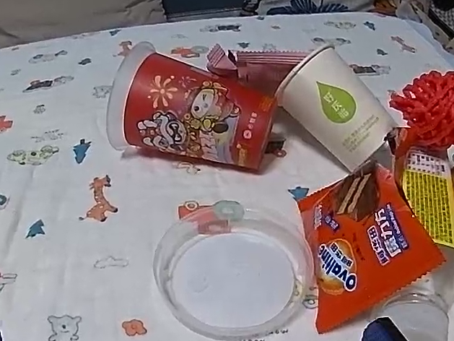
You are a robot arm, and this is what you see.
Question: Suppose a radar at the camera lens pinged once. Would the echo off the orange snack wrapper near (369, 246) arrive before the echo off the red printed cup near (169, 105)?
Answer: Yes.

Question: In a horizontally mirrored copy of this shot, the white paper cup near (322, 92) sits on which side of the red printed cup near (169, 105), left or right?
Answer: Left.

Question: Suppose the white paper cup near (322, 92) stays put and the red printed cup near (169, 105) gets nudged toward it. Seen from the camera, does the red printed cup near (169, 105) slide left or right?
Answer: Right.

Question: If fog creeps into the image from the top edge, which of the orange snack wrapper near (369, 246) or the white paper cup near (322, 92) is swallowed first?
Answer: The white paper cup.

